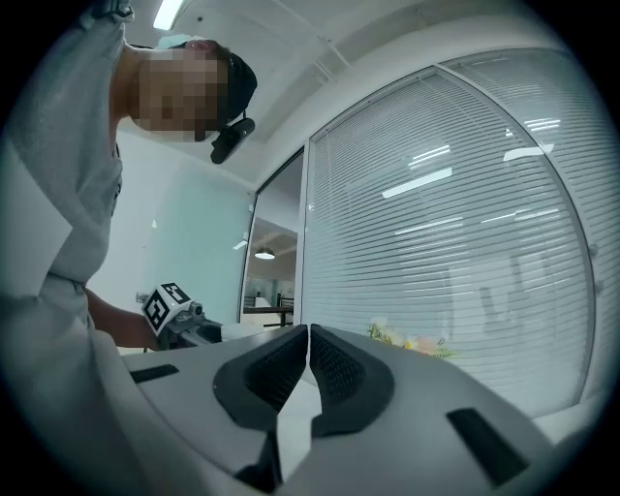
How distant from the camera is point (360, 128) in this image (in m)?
0.685

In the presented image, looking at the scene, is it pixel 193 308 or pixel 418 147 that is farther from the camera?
pixel 418 147

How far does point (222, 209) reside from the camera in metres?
1.358

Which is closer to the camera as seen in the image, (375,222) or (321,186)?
(375,222)

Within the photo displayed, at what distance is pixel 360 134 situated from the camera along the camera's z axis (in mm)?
677

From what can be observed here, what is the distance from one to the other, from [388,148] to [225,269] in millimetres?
1550

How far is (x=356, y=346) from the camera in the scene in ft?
0.242

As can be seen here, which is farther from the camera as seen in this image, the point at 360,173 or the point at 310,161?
the point at 310,161

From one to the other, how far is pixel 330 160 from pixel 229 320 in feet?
5.179

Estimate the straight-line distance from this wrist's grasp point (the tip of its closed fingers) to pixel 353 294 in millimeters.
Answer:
464

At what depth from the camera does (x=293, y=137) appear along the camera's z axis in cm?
127.6

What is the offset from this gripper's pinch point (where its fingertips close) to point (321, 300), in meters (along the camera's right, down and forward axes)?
(0.056, 0.157, 0.514)

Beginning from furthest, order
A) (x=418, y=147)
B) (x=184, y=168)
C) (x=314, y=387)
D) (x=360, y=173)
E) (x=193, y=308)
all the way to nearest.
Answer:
1. (x=184, y=168)
2. (x=360, y=173)
3. (x=314, y=387)
4. (x=418, y=147)
5. (x=193, y=308)

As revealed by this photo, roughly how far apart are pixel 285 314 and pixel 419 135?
7.926ft

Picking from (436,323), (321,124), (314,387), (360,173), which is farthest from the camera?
(321,124)

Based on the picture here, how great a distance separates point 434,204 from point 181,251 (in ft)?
5.510

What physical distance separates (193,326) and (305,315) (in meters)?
0.515

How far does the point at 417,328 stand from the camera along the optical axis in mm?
345

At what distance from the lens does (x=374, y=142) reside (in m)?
0.599

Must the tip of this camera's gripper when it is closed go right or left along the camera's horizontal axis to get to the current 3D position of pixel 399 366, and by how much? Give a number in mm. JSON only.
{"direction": "right", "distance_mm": 49}

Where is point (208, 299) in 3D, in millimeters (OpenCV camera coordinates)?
(-925, 430, 1151)

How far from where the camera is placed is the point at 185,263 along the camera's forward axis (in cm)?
105.9

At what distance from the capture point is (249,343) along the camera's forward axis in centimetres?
7.5

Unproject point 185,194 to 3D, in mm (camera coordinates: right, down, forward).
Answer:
(-1200, -567, 1104)

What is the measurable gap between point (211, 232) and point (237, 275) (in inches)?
19.85

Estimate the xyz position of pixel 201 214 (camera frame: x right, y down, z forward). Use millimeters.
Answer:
(-1046, -372, 1208)

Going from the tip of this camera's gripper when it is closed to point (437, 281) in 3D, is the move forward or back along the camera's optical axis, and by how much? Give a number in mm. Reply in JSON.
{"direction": "forward", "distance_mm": 232}
